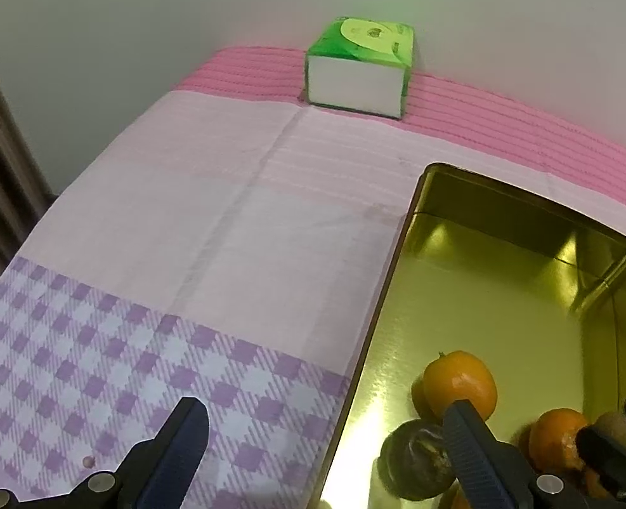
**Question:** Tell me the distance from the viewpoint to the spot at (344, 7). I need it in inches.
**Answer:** Around 15.7 inches.

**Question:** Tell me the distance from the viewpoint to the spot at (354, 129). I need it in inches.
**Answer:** Around 13.6 inches.

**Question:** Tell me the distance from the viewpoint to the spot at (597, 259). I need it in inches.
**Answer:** Around 9.2 inches.

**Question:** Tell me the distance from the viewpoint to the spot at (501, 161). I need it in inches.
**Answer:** Around 13.0 inches.

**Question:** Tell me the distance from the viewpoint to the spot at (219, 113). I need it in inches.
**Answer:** Around 14.3 inches.

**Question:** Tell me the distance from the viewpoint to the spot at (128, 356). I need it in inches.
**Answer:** Around 8.0 inches.

